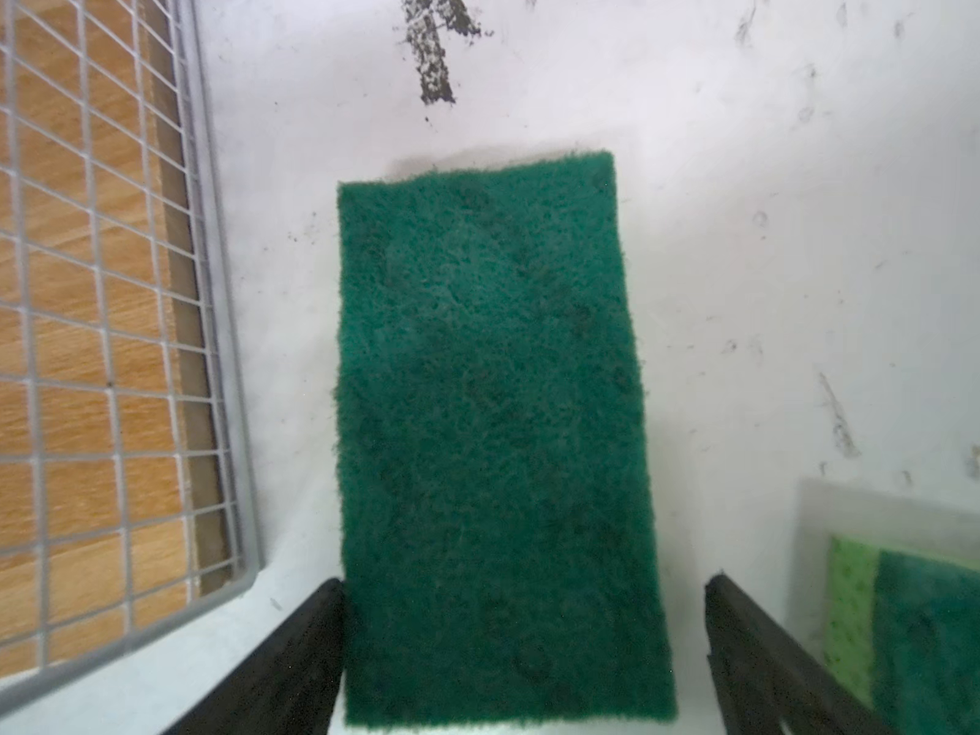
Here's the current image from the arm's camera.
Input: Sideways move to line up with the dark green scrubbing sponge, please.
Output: 0.006 m left
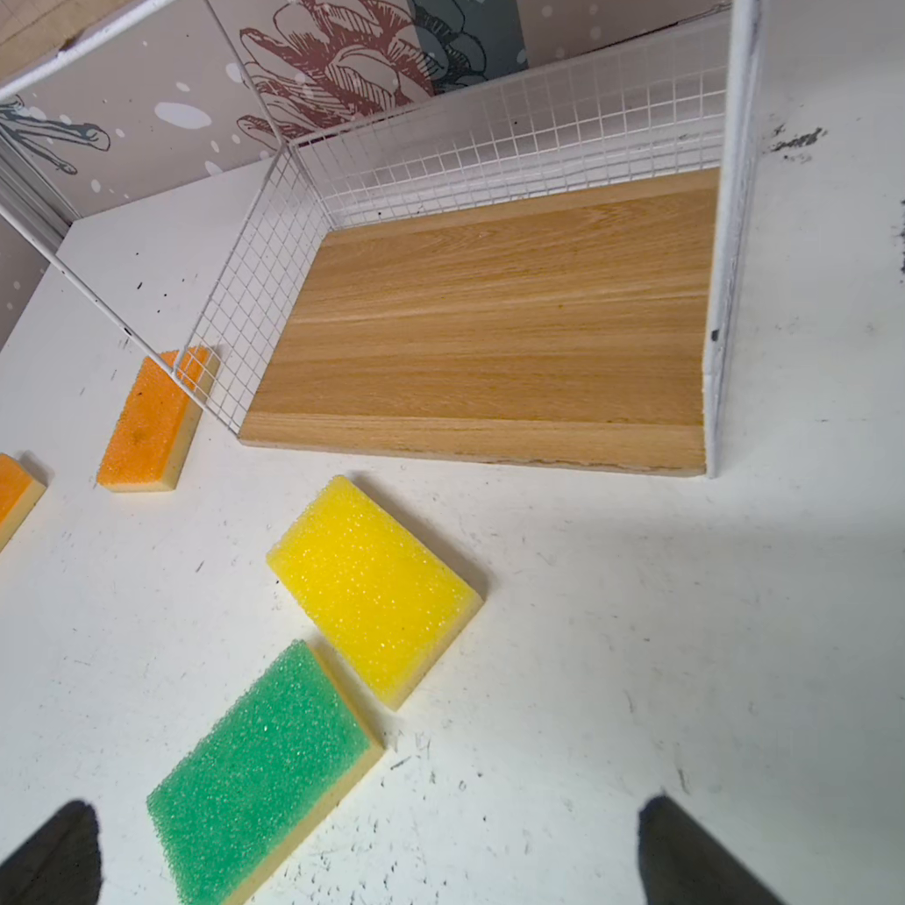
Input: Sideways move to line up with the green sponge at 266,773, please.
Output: 0.048 m left
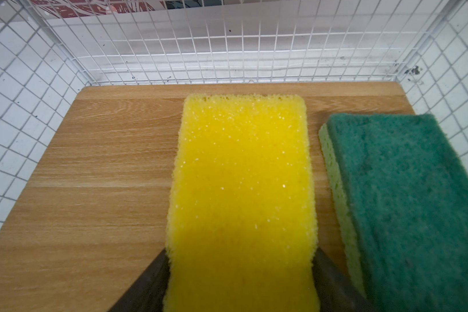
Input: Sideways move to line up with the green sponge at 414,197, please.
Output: 0.093 m right
